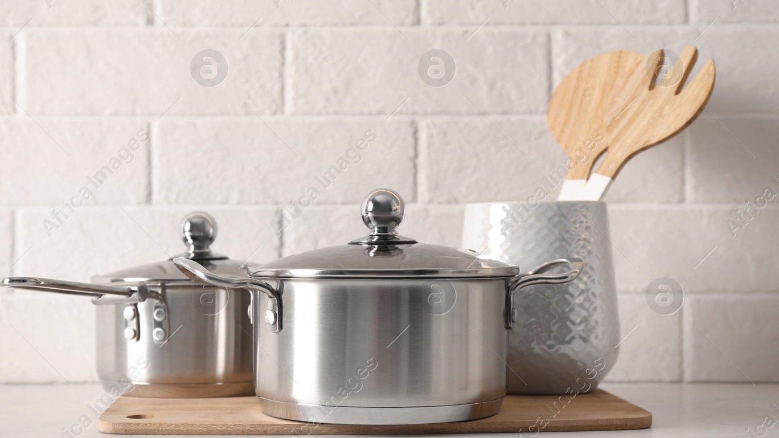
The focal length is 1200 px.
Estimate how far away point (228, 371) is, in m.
0.990
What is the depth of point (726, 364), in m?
1.126
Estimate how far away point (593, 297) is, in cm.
99.8
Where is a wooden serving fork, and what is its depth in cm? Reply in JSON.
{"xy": [650, 113], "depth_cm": 105.1}
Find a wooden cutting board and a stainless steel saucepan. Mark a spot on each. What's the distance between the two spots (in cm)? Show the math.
Wooden cutting board: at (258, 422), depth ≈ 89.0 cm
Stainless steel saucepan: at (382, 326), depth ≈ 84.6 cm
Offset in the image plane ≈ 11.8 cm
Depth offset = 89.0 - 84.6 = 4.4 cm
Distance = √(offset in the image plane² + depth offset²) = √(11.8² + 4.4²) = 12.6 cm
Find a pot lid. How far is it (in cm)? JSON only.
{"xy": [385, 252], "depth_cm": 87.7}
